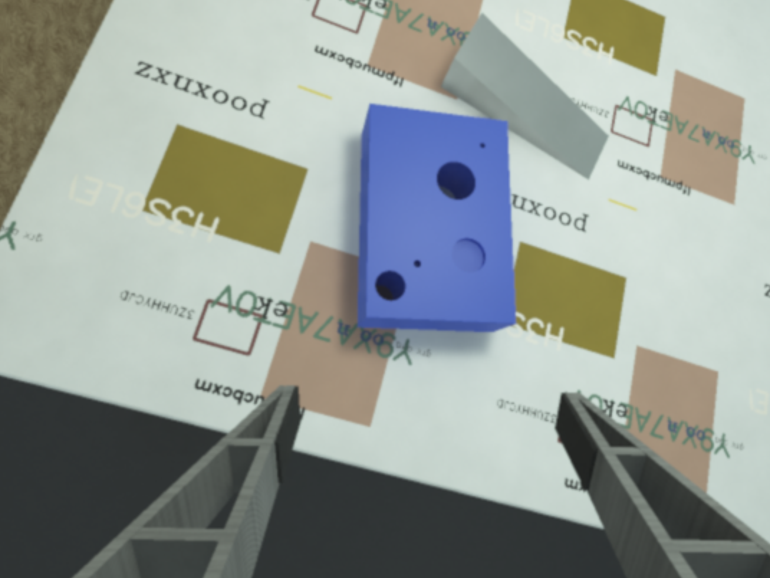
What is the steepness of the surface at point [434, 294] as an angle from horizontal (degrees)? Approx. 0 deg.
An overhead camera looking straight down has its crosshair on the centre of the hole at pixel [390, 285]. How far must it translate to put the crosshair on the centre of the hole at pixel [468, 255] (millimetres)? Approx. 62mm.
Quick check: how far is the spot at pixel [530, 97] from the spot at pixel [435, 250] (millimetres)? Approx. 176mm.
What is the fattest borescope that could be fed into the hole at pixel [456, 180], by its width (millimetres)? Approx. 30mm.
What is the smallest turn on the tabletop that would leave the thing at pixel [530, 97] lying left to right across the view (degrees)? Approx. 29 deg.
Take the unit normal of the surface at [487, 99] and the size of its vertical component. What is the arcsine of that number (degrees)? Approx. 1 deg.
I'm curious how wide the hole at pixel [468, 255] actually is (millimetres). Approx. 25mm.
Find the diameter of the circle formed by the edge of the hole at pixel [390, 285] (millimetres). Approx. 21mm.
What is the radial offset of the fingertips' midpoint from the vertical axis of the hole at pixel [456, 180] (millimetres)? Approx. 178mm.
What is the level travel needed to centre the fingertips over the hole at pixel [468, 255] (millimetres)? Approx. 134mm.
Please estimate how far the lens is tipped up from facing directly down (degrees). Approx. 17 deg.
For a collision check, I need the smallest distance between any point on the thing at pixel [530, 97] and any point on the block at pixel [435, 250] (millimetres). Approx. 28mm.
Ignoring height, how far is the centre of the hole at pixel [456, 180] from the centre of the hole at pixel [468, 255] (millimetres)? Approx. 57mm.
